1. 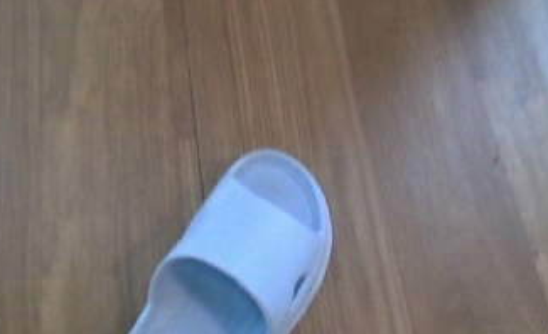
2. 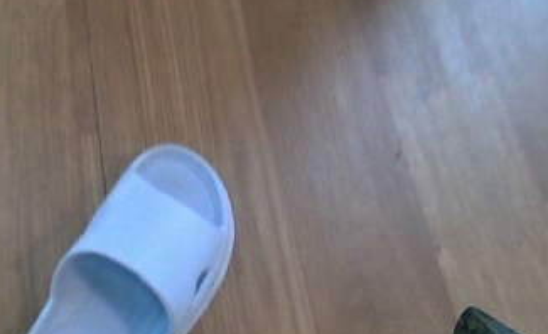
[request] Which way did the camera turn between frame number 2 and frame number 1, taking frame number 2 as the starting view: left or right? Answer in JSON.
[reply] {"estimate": "left"}
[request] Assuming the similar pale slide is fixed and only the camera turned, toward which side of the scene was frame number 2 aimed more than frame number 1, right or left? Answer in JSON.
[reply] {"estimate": "right"}
